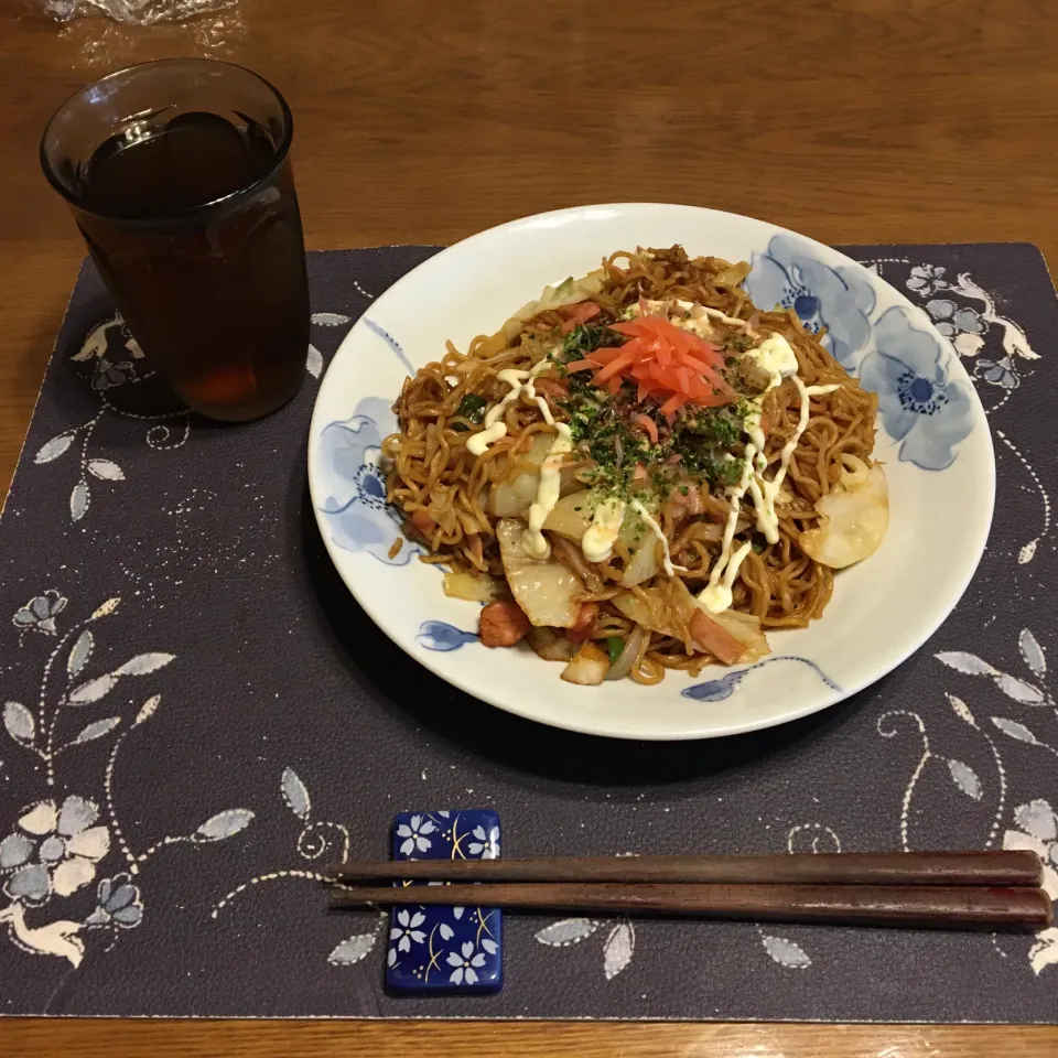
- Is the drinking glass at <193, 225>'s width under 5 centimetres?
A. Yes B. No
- B
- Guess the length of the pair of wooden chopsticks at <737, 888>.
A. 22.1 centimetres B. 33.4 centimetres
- A
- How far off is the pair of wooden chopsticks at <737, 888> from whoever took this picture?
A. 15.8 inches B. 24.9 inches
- A
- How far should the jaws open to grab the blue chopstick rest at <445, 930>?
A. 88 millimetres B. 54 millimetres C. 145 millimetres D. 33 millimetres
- D
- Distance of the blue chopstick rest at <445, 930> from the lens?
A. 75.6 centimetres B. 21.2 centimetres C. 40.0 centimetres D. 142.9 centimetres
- C
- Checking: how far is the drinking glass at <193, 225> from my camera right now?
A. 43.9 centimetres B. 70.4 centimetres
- A
